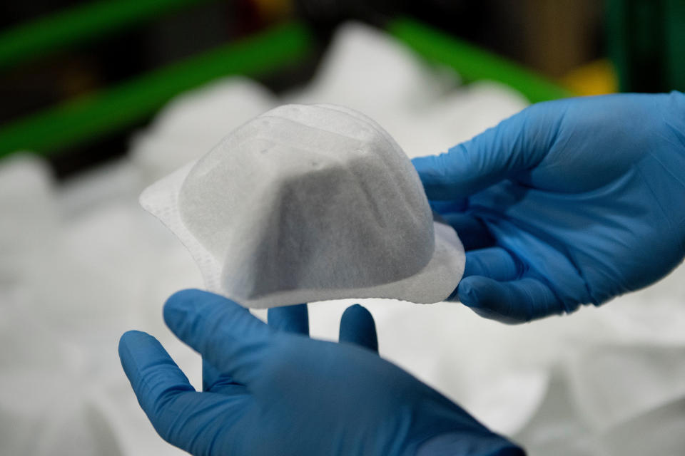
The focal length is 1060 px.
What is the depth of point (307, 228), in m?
0.466
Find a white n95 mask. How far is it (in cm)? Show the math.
Position in the image: (309, 213)
Edges: (149, 187), (460, 244)
Size in the image = √((460 - 149)² + (244 - 187)²) = 316 px
True size ≈ 14.0 cm
Depth = focal length × true size / size in the image = 1060 × 14.0 / 316 = 47.0 cm
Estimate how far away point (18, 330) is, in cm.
65.7
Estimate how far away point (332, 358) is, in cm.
46.4
